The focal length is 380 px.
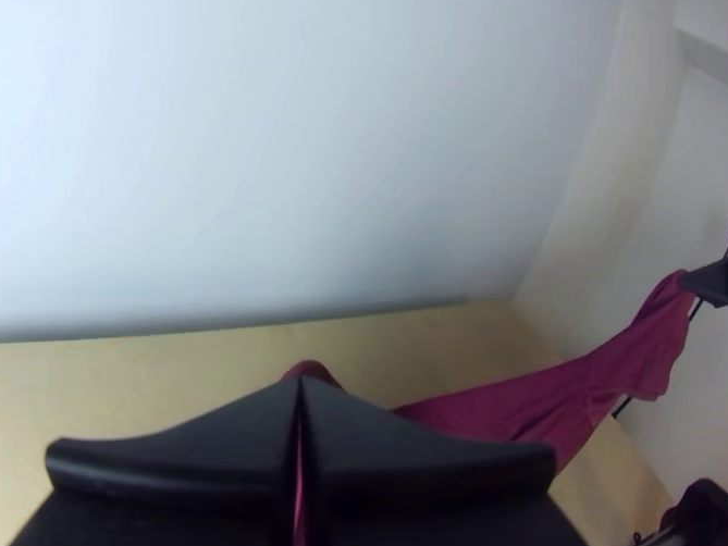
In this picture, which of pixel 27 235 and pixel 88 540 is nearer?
pixel 88 540

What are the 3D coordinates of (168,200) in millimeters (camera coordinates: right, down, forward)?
(-291, -113, 504)

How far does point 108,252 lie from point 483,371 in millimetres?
690

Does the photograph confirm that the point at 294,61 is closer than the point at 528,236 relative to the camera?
Yes

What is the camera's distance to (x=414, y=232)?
0.800 m

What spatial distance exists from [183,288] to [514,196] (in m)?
0.806

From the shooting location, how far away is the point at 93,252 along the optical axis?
0.478m

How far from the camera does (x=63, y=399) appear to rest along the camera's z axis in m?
0.341

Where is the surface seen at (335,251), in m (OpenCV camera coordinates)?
(-0.054, -0.041, 0.726)

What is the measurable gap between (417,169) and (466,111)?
160 millimetres

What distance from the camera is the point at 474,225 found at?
894 millimetres

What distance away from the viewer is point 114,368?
1.368ft

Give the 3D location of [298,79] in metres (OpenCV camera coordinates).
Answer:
(-0.086, -0.288, 0.499)

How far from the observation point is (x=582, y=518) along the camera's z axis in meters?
0.427

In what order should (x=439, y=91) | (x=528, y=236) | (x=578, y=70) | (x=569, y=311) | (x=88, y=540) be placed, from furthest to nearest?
1. (x=569, y=311)
2. (x=528, y=236)
3. (x=578, y=70)
4. (x=439, y=91)
5. (x=88, y=540)

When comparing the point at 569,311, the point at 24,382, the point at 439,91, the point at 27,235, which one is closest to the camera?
the point at 24,382

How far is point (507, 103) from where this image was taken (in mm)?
723

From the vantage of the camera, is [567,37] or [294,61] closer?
[294,61]

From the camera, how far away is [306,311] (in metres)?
0.784

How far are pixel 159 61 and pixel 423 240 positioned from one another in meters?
0.632

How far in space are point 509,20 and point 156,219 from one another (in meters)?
0.771

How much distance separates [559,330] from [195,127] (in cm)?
157.5

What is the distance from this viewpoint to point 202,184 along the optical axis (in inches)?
20.46
